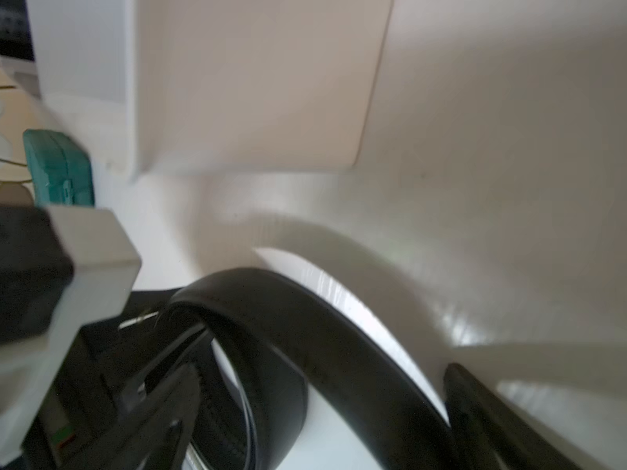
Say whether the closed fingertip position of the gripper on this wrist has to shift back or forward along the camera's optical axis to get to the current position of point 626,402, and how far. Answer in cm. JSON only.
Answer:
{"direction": "back", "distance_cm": 2.4}

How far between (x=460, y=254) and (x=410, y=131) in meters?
0.04

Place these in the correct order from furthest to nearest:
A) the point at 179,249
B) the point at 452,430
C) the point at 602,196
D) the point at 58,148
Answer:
the point at 58,148 → the point at 179,249 → the point at 452,430 → the point at 602,196

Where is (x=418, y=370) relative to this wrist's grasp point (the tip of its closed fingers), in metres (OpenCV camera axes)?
(0.041, 0.002, 0.012)

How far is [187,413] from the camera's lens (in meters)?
0.09

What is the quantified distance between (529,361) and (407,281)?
43 mm

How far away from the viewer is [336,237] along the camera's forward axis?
4.79 inches

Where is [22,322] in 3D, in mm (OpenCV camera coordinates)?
(-92, 26, 84)

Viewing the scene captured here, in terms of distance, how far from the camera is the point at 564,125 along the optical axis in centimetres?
7.0

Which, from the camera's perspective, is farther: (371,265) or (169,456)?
(371,265)

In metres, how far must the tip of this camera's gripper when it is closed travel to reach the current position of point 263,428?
0.06

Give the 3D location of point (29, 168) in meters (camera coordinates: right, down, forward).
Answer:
(-0.450, -0.098, 0.419)

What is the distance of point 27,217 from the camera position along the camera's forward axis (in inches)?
3.51

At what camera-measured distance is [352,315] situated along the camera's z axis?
0.12 meters

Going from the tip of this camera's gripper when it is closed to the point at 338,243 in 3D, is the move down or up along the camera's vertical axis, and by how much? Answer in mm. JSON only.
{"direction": "up", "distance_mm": 46}

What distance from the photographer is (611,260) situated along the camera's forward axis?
0.07 metres

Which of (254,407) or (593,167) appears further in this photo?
(254,407)

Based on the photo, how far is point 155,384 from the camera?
0.593 feet

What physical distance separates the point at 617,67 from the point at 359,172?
73 mm

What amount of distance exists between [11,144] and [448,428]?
765 millimetres

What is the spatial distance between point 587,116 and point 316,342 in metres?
0.10

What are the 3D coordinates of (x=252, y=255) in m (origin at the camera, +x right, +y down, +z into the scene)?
(-0.036, 0.012, 0.159)

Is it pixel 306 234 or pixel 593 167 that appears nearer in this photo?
pixel 593 167

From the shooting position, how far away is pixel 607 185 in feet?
0.22

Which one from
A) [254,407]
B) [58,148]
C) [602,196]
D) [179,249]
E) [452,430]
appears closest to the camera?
[602,196]

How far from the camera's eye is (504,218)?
0.269 ft

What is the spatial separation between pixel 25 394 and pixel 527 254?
0.604 ft
